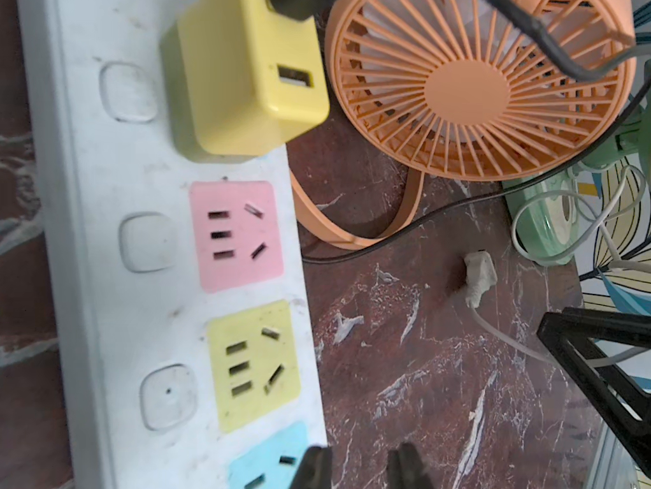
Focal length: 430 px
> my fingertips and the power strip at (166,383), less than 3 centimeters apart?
Nope
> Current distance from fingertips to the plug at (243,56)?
~9.5 centimeters
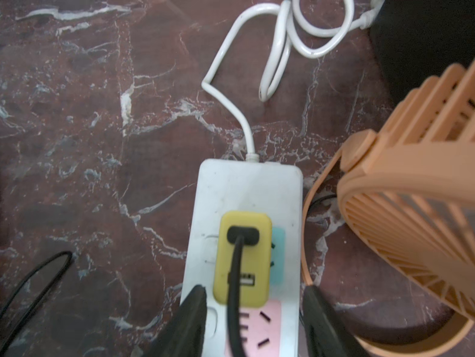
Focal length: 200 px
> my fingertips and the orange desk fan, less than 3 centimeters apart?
Nope
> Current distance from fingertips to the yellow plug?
~1.5 centimeters
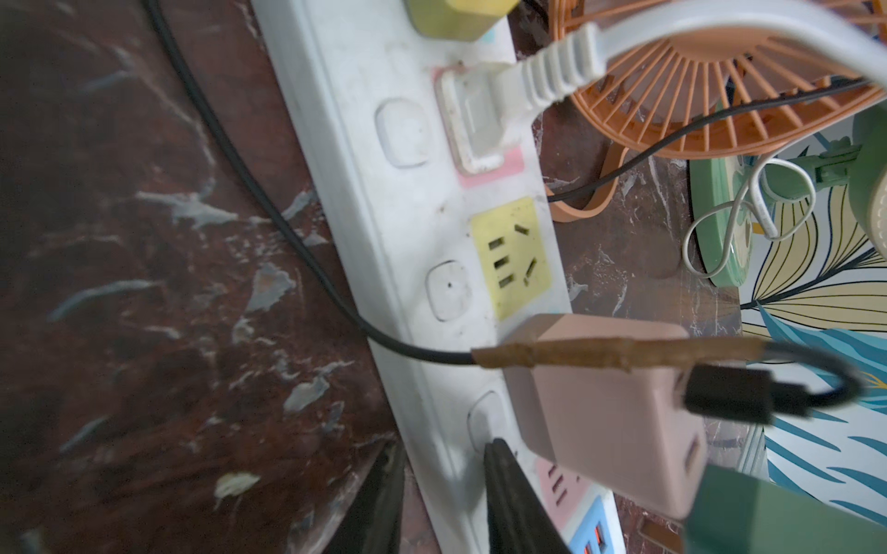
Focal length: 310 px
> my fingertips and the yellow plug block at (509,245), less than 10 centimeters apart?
Yep
